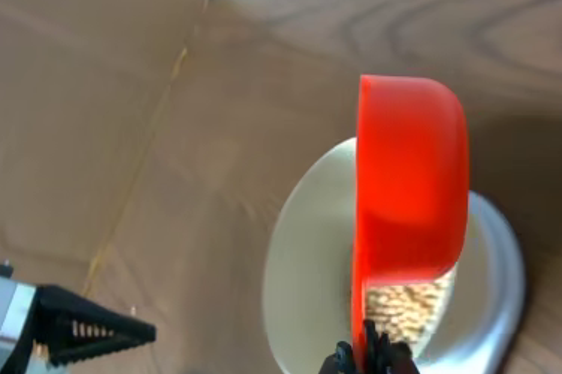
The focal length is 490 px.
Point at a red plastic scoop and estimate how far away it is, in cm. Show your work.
Pixel: (413, 135)
Edges: (355, 213), (466, 217)
Apparent size = sqrt((466 - 355)**2 + (217 - 213)**2) = 111 px
True size ~ 2.4 cm
Depth = focal length * true size / apparent size = 490 * 2.4 / 111 = 10.6 cm
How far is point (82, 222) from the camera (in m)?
0.948
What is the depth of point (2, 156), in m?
0.848
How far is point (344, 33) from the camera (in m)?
0.568
